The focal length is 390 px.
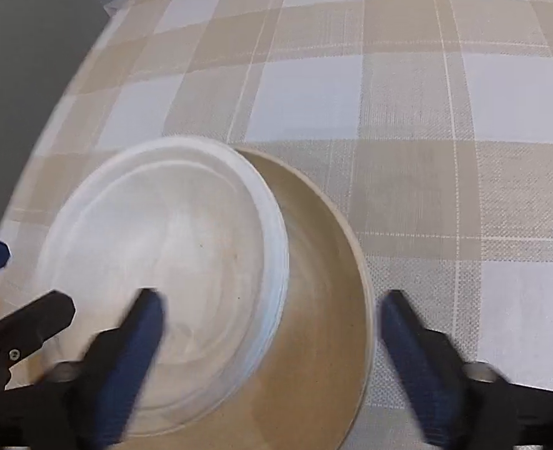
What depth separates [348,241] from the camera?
17.0 centimetres

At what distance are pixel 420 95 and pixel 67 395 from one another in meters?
0.262

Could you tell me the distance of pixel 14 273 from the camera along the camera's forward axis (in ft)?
1.007

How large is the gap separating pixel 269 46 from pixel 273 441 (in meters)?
0.304

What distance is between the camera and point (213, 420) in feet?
0.629

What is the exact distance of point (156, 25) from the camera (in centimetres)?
39.7

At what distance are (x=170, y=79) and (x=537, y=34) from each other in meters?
0.337

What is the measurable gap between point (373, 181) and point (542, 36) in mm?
201

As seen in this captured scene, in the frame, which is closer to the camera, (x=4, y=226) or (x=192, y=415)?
(x=192, y=415)

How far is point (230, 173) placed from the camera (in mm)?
154

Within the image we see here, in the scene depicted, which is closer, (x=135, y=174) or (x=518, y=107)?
(x=135, y=174)

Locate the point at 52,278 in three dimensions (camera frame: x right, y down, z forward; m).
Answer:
(-0.120, 0.031, 0.179)

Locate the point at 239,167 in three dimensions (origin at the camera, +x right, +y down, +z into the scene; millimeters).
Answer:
(-15, -23, 153)

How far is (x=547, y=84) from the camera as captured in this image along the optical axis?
0.701ft

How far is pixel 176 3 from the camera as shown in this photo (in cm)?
40.8

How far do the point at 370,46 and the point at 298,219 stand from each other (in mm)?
171

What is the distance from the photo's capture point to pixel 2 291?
11.96 inches

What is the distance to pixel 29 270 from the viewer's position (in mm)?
302

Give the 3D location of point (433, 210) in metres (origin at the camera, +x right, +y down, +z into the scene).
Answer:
(0.092, -0.007, 0.212)

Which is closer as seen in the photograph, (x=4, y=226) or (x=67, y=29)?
(x=4, y=226)

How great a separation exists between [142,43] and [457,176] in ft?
1.207

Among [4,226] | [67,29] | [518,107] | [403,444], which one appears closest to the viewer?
[403,444]

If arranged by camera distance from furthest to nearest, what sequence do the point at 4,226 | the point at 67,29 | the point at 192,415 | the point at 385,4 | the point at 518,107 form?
the point at 67,29
the point at 4,226
the point at 385,4
the point at 518,107
the point at 192,415
